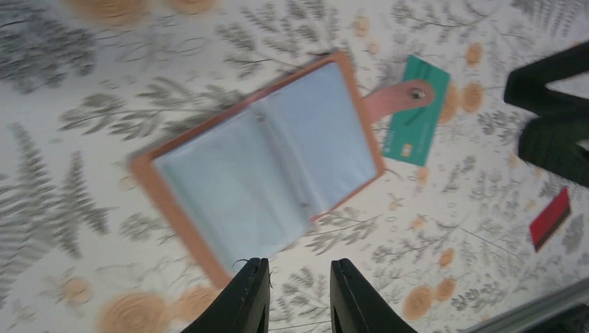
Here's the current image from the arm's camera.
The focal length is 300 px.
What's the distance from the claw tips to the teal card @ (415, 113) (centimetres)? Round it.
21
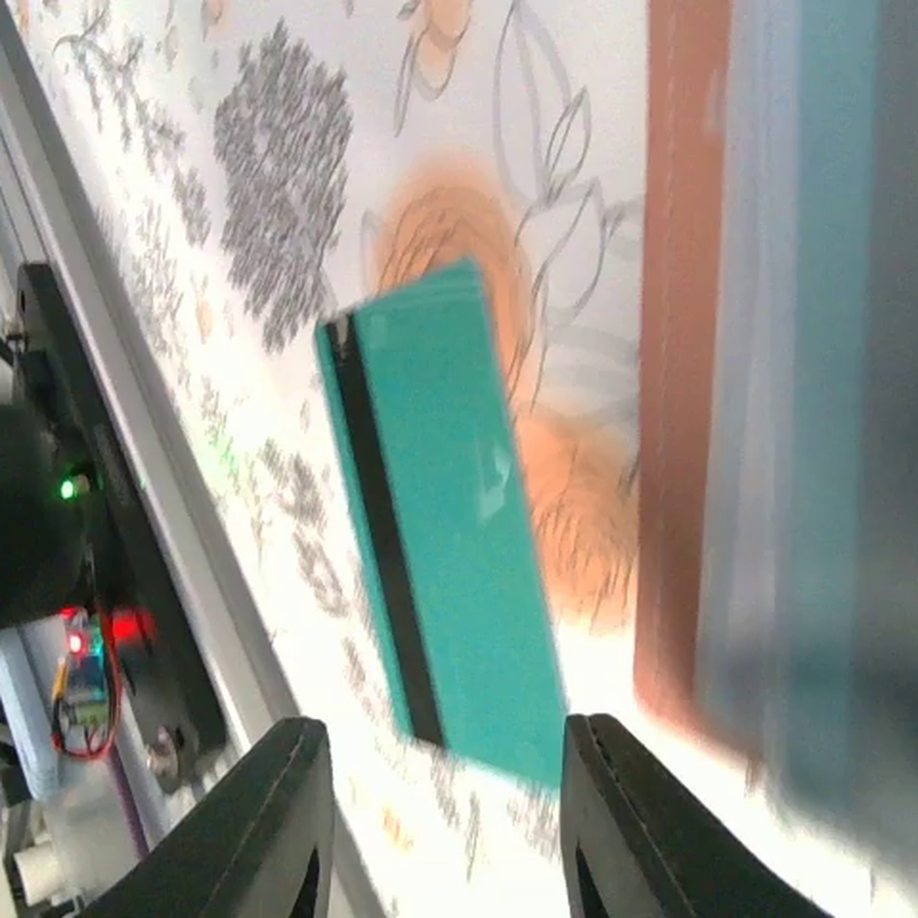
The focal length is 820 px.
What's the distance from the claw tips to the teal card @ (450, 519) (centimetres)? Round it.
5
